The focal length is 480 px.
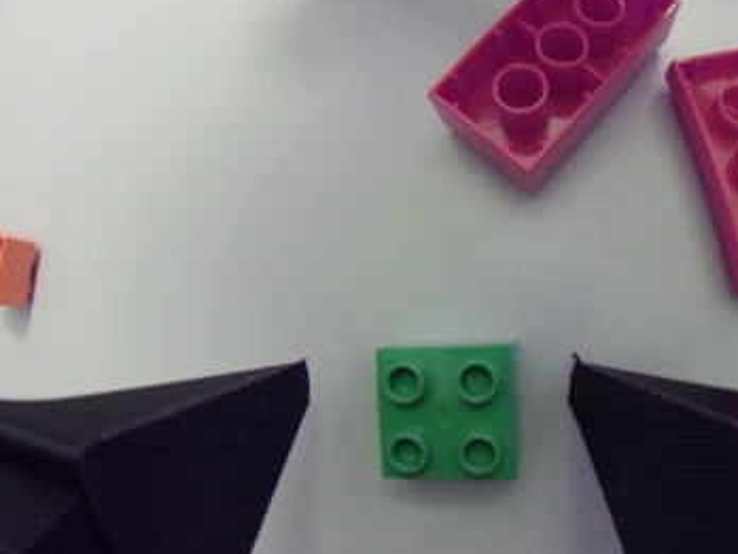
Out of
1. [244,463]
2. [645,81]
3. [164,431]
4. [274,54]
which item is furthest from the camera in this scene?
[274,54]

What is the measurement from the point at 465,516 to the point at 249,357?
78 millimetres

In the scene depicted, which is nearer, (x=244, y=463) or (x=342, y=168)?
(x=244, y=463)

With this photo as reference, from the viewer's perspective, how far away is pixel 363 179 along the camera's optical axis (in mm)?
135

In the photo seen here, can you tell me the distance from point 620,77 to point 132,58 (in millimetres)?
196

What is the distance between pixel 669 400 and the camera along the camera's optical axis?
66 mm

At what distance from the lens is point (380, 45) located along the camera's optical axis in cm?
13.8

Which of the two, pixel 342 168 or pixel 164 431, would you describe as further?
pixel 342 168

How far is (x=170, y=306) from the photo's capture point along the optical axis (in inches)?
6.17

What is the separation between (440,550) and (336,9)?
0.171 m

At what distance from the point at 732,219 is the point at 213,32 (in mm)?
185

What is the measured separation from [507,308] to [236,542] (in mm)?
84

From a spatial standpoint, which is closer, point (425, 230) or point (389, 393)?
point (389, 393)

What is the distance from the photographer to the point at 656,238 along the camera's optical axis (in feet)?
0.346

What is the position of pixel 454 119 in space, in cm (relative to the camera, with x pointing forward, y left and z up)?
(10.8, -2.0, 3.7)

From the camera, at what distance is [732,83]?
0.306ft

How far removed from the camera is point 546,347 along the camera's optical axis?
0.114 m

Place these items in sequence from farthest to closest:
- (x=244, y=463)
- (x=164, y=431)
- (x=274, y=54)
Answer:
(x=274, y=54)
(x=244, y=463)
(x=164, y=431)

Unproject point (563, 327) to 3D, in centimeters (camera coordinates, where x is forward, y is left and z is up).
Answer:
(11.3, -4.8, -1.3)

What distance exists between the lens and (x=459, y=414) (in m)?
0.102

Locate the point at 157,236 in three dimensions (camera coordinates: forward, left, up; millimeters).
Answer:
(162, 77, 13)

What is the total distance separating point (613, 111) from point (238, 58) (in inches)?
5.03

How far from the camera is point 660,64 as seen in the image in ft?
0.352
